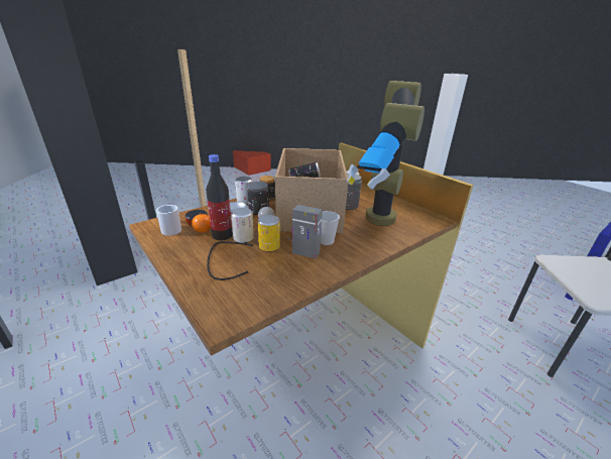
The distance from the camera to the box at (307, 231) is 3.5ft.
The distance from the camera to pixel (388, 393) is 4.9ft.
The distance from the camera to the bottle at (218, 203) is 3.7ft.
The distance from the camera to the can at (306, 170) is 4.4ft.
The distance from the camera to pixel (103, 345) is 5.6ft.
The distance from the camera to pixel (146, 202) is 8.0ft.
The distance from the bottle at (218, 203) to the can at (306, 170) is 1.3ft.
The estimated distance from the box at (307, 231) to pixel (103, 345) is 4.5ft.
